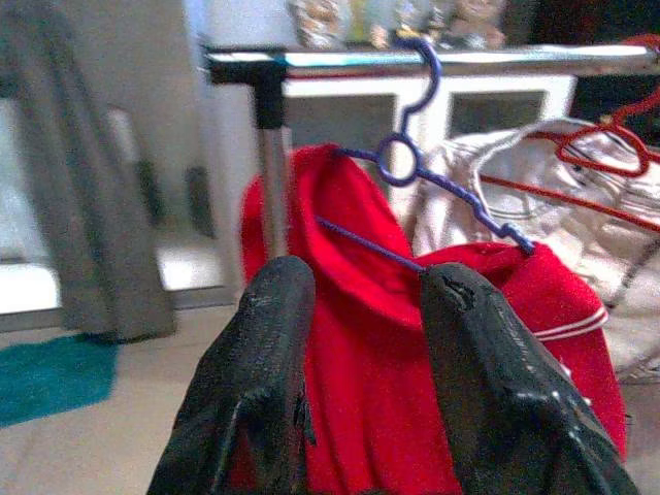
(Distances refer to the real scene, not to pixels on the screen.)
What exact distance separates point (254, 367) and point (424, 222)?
1.377ft

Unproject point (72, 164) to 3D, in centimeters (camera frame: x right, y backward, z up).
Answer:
(-62.7, -99.1, 19.7)

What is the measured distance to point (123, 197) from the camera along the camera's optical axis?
3.497ft

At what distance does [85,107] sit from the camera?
0.96m

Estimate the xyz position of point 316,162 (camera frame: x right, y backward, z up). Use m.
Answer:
(-0.019, -0.383, 0.077)

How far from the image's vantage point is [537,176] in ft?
1.44

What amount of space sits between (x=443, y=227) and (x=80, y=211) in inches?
37.73

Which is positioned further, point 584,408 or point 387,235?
point 387,235

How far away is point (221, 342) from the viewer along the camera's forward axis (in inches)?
2.75

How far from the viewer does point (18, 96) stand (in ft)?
3.01

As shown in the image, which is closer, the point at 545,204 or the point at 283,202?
the point at 283,202

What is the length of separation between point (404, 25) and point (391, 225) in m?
0.92

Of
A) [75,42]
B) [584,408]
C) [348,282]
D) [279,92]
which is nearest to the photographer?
[584,408]

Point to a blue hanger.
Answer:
(411, 169)

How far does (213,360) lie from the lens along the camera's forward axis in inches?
2.60

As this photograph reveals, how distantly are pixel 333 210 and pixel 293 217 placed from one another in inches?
1.56

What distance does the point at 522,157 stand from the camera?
17.01 inches

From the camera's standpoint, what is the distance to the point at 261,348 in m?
0.07
